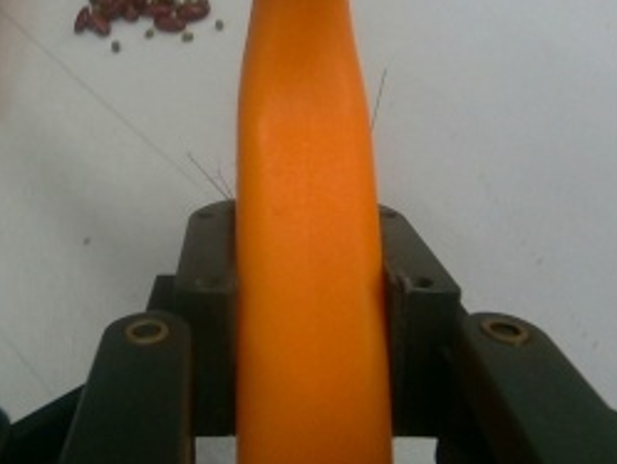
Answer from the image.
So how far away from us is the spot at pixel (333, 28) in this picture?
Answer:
10 centimetres
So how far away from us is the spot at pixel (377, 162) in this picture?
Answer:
23 centimetres
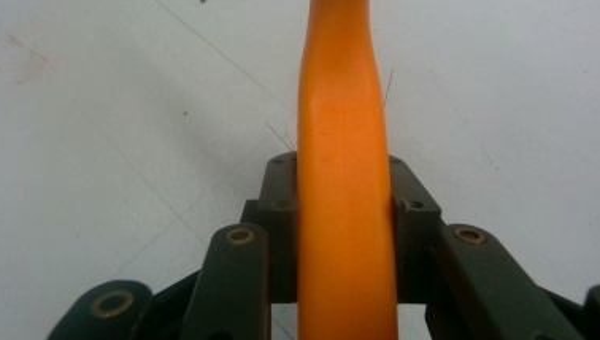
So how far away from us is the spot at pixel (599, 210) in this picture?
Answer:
20 centimetres
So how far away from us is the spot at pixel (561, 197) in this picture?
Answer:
20 centimetres
